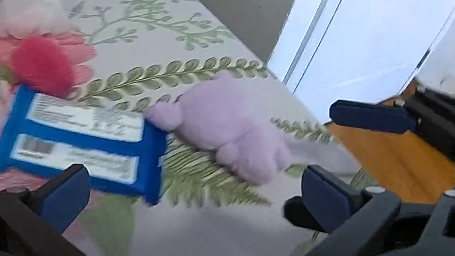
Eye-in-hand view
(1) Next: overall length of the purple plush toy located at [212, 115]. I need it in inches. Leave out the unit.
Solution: 4.2
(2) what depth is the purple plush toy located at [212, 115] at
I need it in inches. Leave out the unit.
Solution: 11.1
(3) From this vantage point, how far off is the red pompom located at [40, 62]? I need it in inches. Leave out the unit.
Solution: 11.0
